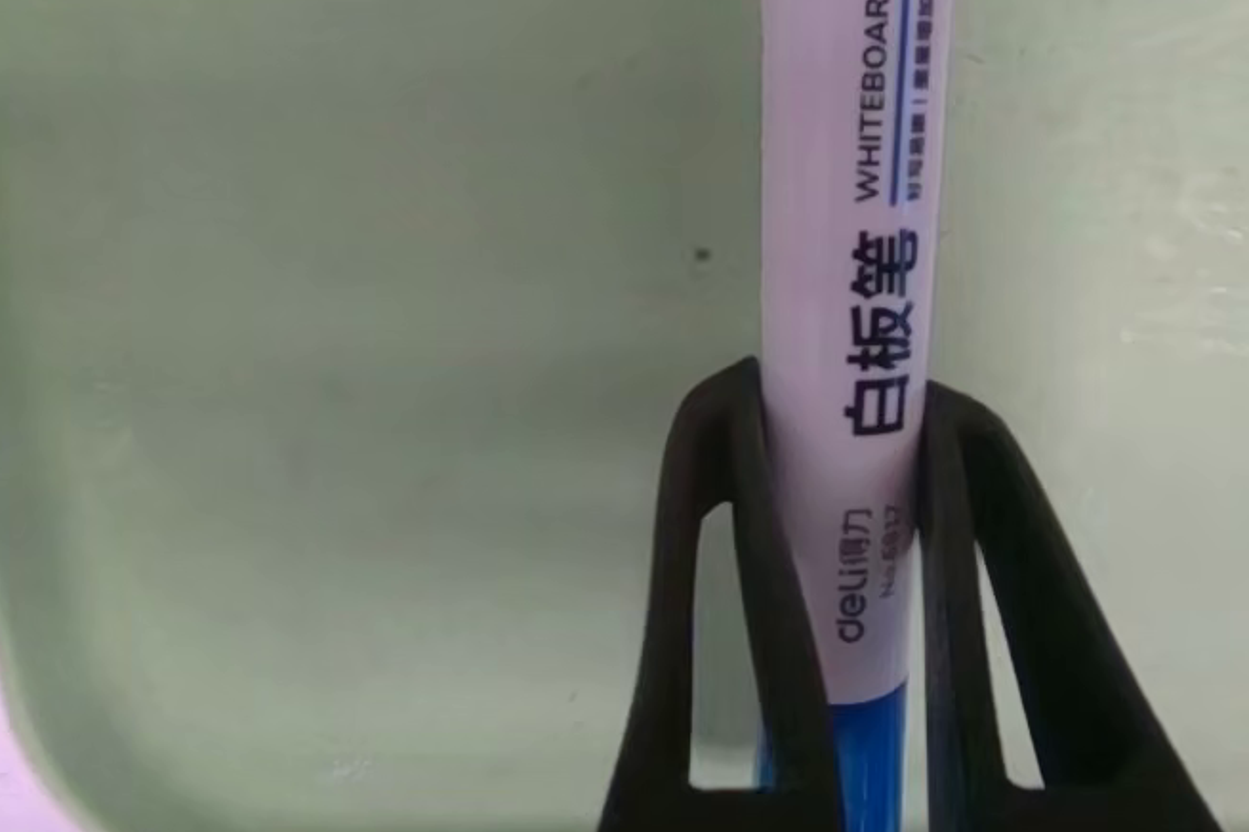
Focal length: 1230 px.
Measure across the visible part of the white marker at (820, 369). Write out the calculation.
Actual size ≈ 1.7 cm
Edges: (762, 368), (926, 371)
Size in pixels = √((926 − 762)² + (371 − 368)²) = 164 px
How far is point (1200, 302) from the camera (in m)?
0.145
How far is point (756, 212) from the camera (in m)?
0.143
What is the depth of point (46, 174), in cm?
14.4
